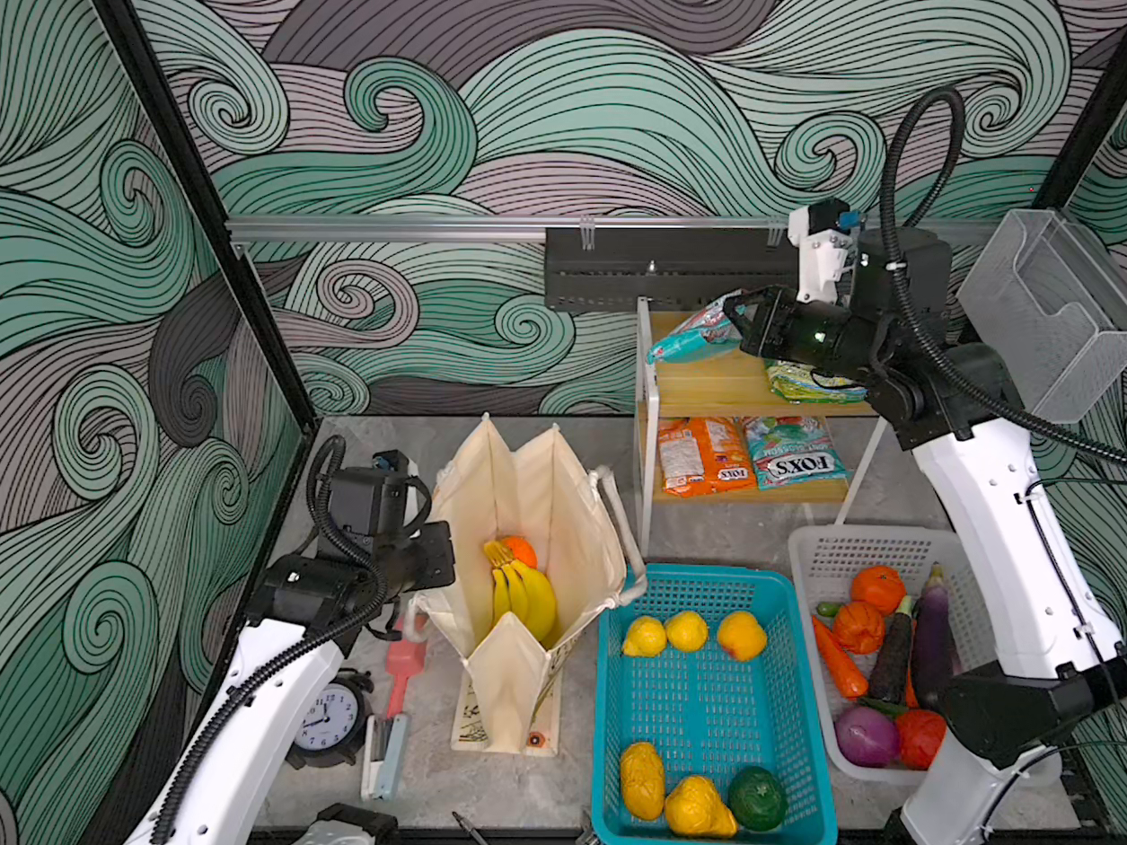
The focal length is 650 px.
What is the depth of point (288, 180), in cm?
92.5
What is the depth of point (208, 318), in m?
0.968
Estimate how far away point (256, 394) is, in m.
1.103
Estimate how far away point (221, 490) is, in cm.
100.2
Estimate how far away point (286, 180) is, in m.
0.926
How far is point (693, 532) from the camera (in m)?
1.075
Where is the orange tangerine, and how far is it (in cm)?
(519, 548), 98.2 cm
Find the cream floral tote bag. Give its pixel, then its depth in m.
(541, 540), 1.043 m
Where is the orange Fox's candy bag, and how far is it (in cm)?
(697, 456), 93.6 cm
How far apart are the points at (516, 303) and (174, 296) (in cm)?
48.8
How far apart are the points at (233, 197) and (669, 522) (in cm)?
81.9
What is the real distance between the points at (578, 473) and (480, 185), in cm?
45.9
